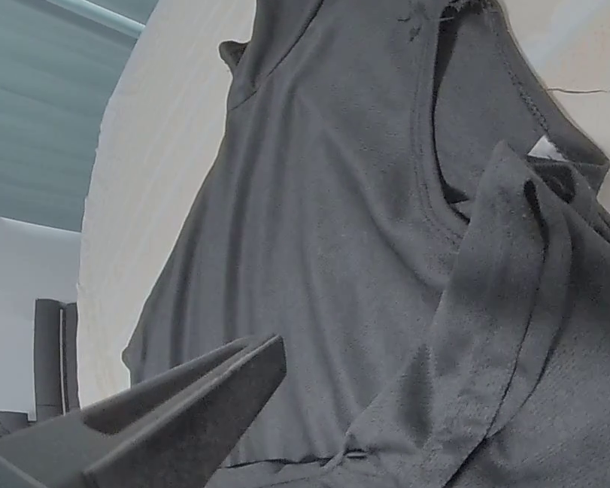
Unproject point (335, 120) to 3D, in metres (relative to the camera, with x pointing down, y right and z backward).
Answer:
(-0.070, 0.016, -0.222)

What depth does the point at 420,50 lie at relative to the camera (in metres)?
0.17

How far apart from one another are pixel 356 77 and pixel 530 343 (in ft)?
0.55

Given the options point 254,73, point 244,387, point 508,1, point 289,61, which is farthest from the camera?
point 254,73

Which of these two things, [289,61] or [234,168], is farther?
[234,168]

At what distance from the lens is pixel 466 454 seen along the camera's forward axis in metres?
0.14

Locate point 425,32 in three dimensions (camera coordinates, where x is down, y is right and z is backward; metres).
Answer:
(-0.103, 0.054, -0.166)

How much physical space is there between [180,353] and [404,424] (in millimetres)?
284

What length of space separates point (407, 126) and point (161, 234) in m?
0.40

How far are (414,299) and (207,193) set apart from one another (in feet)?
0.83

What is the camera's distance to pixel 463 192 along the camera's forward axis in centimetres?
15.0

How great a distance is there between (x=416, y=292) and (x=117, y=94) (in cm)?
143.2

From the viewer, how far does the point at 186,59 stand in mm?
583

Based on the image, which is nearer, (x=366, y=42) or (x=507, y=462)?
(x=507, y=462)

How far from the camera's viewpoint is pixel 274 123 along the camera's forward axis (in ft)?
0.93

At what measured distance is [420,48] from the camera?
0.17m

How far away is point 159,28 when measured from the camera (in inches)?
36.35

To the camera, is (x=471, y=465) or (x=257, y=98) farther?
(x=257, y=98)

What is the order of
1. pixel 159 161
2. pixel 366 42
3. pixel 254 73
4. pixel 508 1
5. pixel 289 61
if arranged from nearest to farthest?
pixel 508 1 < pixel 366 42 < pixel 289 61 < pixel 254 73 < pixel 159 161

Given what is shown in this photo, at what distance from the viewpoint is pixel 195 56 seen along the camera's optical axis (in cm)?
53.9

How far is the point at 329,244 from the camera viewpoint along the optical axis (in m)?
0.22

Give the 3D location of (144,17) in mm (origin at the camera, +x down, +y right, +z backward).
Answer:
(-885, -743, -1509)

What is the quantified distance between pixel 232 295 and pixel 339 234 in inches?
5.05
